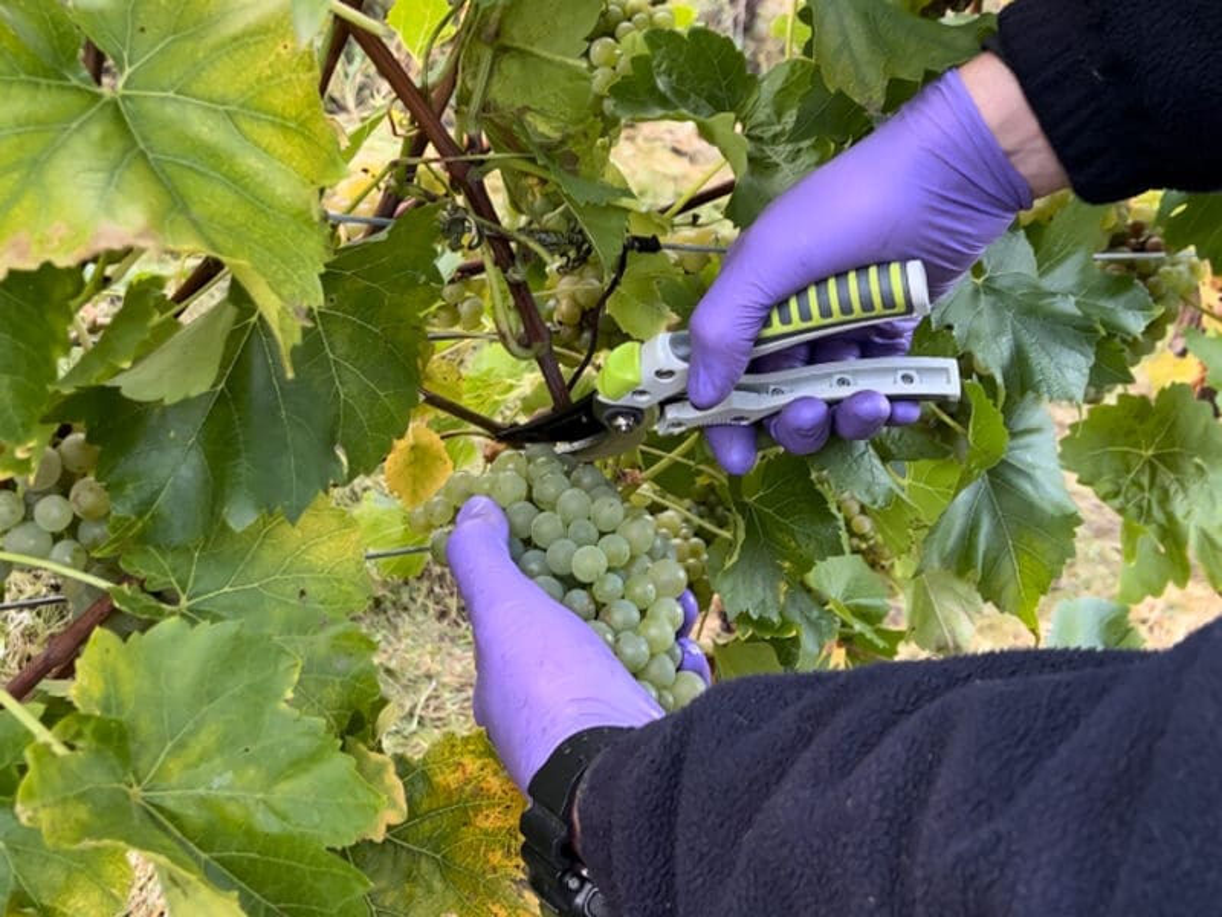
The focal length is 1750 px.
How much distance separates the camera from the grape bunch at pixel (587,557)? Answer in a sentence.
The grape bunch at pixel (587,557) has a depth from the camera of 77.0 cm.
Depth of the pruning shears at pixel (755,395) from the viewer? Answer in a sentence.
The range from the camera to the pruning shears at pixel (755,395) is 80.8 cm.
Is the distance from the camera to the surface at (16,136) smaller than the distance from the camera to the grape leaf at pixel (275,410)? Reply YES or NO.
YES
Give an estimate of the distance between the pruning shears at pixel (755,395) and the grape bunch at pixel (587,557). Answer in a sentence.
Measured point to point, the pruning shears at pixel (755,395) and the grape bunch at pixel (587,557) are 11.2 cm apart.
how much behind the surface at (1028,767) is the yellow and black grip at pixel (846,304)
Answer in a sentence.
The camera's distance to the yellow and black grip at pixel (846,304) is greater than its distance to the surface at (1028,767) by 25.3 cm.
need distance the green grape leaf at pixel (284,602) to the surface at (1028,767)
Answer in a sentence.
Taking depth into account, the green grape leaf at pixel (284,602) and the surface at (1028,767) are 33.5 cm apart.
Does the surface at (429,462) or the green grape leaf at pixel (284,602) sit farther from the camera? Answer in a sentence.
Of the surface at (429,462) and the green grape leaf at pixel (284,602), the one with the larger depth is the surface at (429,462).
What depth does the camera see the surface at (613,621) at? Answer in a sentence.
Judging by eye, the surface at (613,621) is 78.1 cm from the camera.
